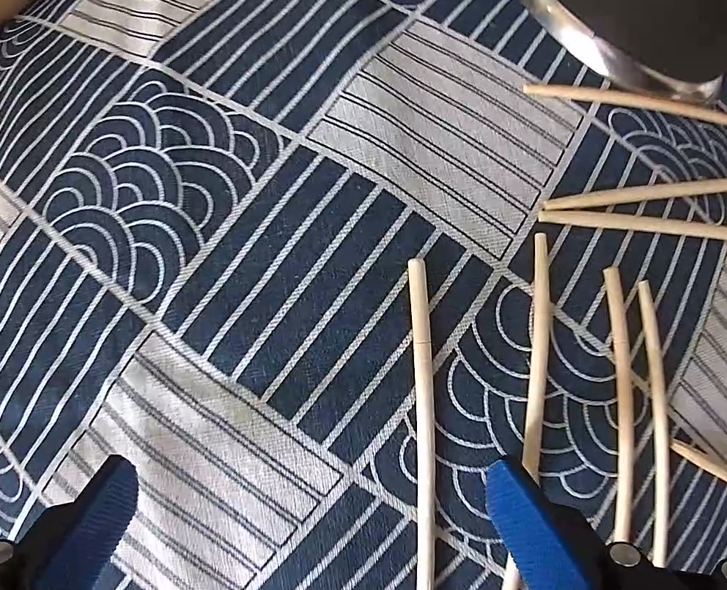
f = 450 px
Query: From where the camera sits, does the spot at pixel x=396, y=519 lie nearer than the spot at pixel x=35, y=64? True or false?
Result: True.
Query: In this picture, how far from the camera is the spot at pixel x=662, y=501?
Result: 11.6 cm.
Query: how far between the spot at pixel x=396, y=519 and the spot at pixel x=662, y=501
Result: 9.3 cm.
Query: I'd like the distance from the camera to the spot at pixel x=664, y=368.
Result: 12.7 cm.
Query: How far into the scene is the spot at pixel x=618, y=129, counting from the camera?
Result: 14.4 cm.
